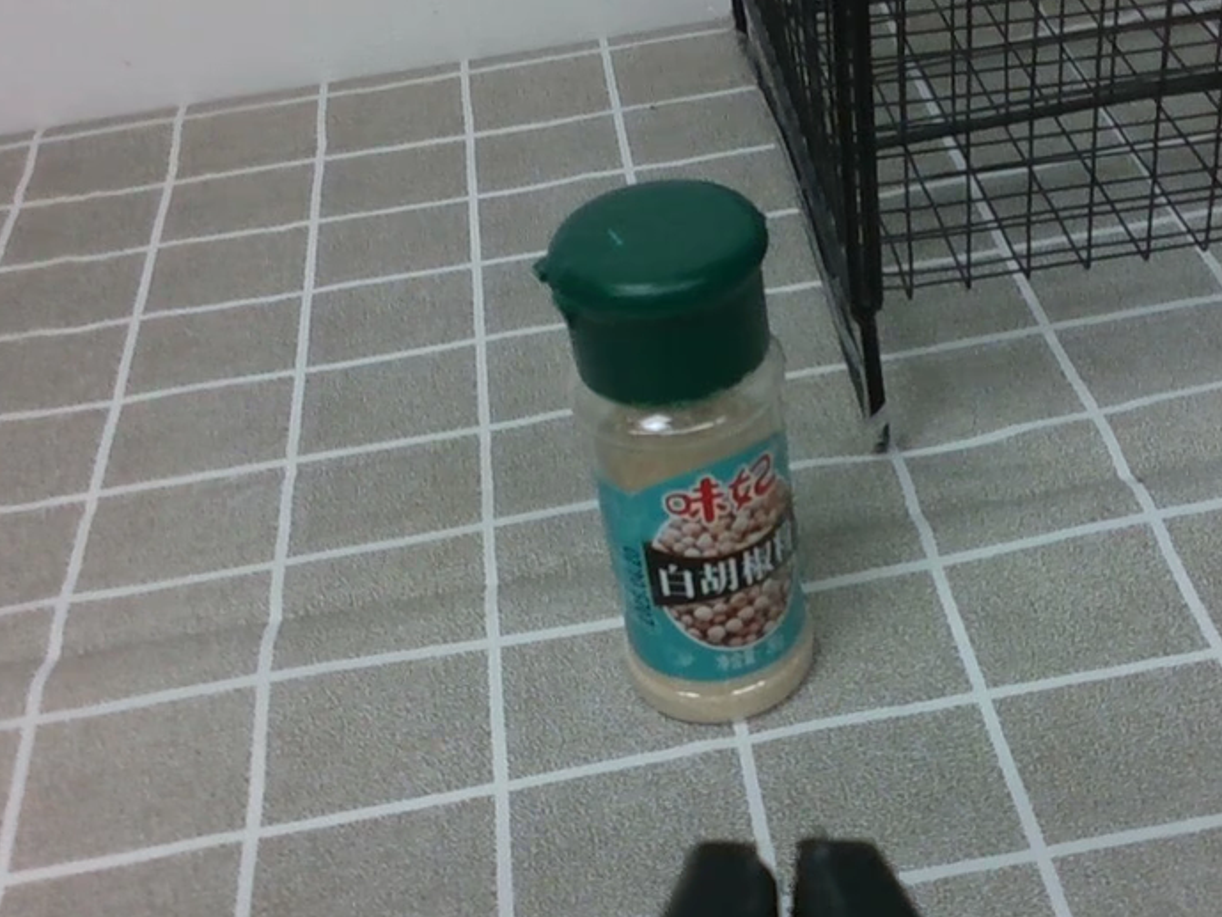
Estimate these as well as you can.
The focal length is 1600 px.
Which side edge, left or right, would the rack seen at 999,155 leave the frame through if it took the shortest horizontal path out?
right
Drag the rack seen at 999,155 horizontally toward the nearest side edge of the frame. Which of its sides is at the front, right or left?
right
